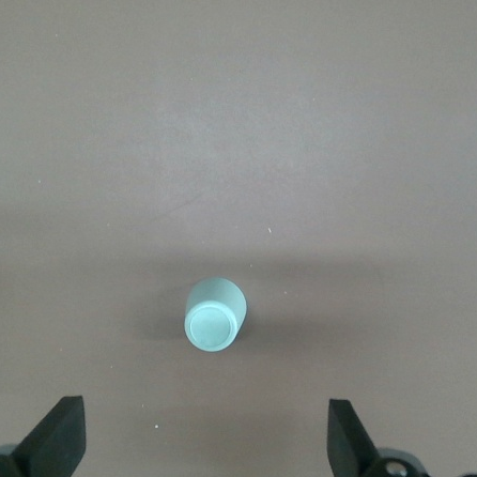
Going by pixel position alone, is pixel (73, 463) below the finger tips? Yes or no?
Yes
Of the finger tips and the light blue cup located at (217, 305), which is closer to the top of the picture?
The light blue cup located at (217, 305)
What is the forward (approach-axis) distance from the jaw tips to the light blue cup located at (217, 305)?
Approx. 26.9 centimetres
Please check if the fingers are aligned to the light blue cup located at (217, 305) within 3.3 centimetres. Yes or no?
Yes
